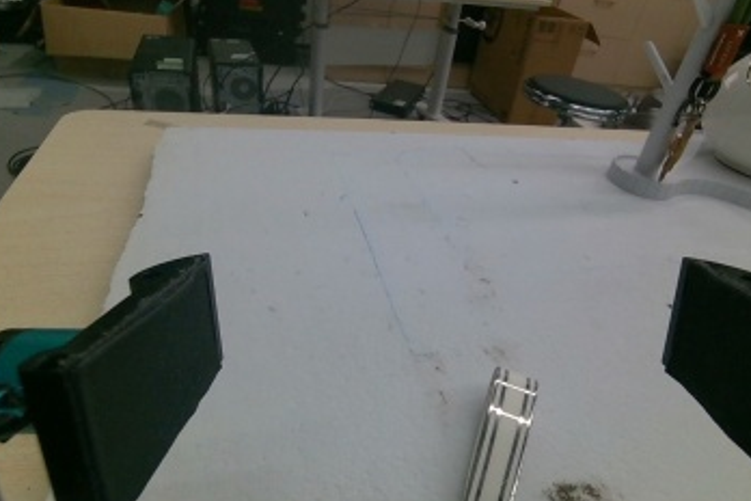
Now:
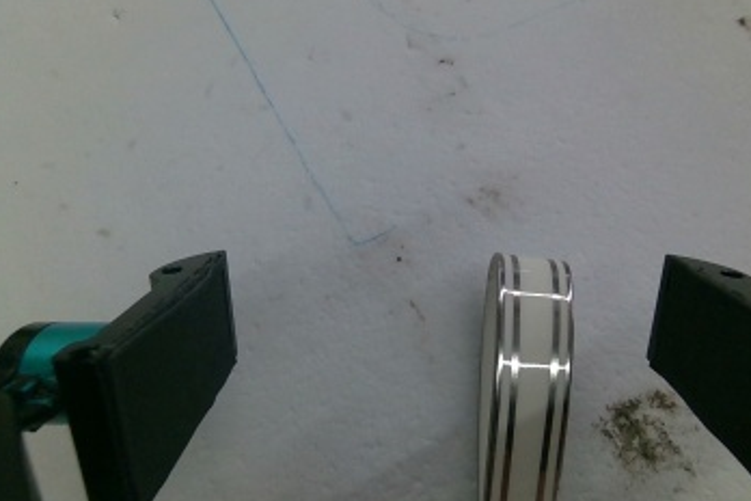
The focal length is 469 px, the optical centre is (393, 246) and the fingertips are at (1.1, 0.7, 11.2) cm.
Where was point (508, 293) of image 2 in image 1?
[499, 383]
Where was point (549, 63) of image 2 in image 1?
[547, 297]
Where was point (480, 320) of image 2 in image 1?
[481, 411]
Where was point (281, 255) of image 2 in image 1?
[367, 347]
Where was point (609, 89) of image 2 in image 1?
[582, 318]
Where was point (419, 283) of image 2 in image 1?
[447, 384]
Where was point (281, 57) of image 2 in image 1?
[391, 255]
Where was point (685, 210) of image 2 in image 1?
[620, 392]
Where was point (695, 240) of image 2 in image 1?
[622, 411]
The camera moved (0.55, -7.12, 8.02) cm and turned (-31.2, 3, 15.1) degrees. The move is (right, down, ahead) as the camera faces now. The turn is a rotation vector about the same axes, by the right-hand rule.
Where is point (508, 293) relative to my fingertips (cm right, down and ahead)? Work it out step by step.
In image 1: (499, 383)
Lens distortion: small
With the camera's turn undone = (499, 383) rotated by (31.2, -3, -15.1) degrees = (471, 94)
Shift in y = 94 - 293 = -199 px
Pixels from centre = 94 - 246 = -152 px
Depth = (focal length × move down - pixels from centre × move ahead) / shift = (469 × (-7.12) - (-152) × 8.02) / (-199) = (-3339.28 - (-1219.04)) / (-199) = -2120.24 / (-199) = 10.7 cm
Right of the camera = (x - centre x) × depth / focal length = (508 - 393) × 10.7 / 469 = 2.6 cm
Down from the camera = (y - centre y) × depth / focal length = (293 - 246) × 10.7 / 469 = 1.1 cm
Offset = (right, down, depth) - fingertips = (2.6, 1.1, 10.7) - (1.1, 0.7, 11.2) = (1.5, 0.4, -0.5) cm
Between the fingers? yes
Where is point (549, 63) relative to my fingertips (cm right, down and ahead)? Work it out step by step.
In image 1: (547, 297)
Lens distortion: small
With the camera's turn undone = (547, 297) rotated by (31.2, -3, -15.1) degrees = (509, -14)
Shift in y = -14 - 63 = -77 px
Pixels from centre = -14 - 246 = -260 px
Depth = (focal length × move down - pixels from centre × move ahead) / shift = (469 × (-7.12) - (-260) × 8.02) / (-77) = (-3339.28 - (-2085.2)) / (-77) = -1254.08 / (-77) = 16.3 cm
Right of the camera = (x - centre x) × depth / focal length = (549 - 393) × 16.3 / 469 = 5.4 cm
Down from the camera = (y - centre y) × depth / focal length = (63 - 246) × 16.3 / 469 = -6.4 cm
Offset = (right, down, depth) - fingertips = (5.4, -6.4, 16.3) - (1.1, 0.7, 11.2) = (4.3, -7.1, 5.1) cm
Between the fingers? no
